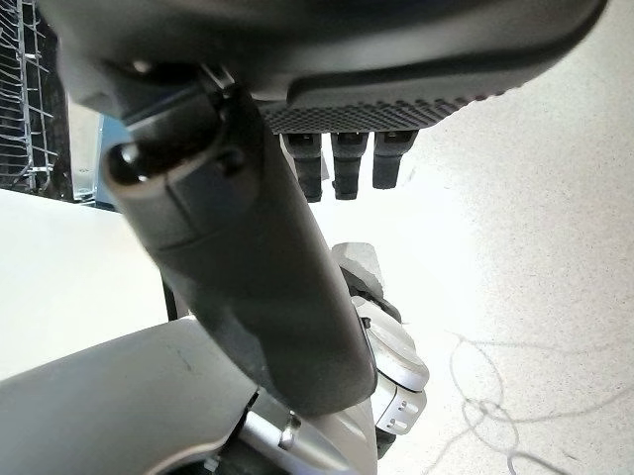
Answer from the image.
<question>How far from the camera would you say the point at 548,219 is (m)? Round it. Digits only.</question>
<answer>0.61</answer>
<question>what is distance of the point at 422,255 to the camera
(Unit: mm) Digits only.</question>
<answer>652</answer>
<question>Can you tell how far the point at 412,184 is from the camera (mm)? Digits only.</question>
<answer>679</answer>
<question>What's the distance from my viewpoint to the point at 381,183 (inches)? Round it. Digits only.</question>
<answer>6</answer>
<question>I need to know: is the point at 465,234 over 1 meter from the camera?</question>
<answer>No</answer>
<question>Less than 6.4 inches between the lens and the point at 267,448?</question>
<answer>Yes</answer>
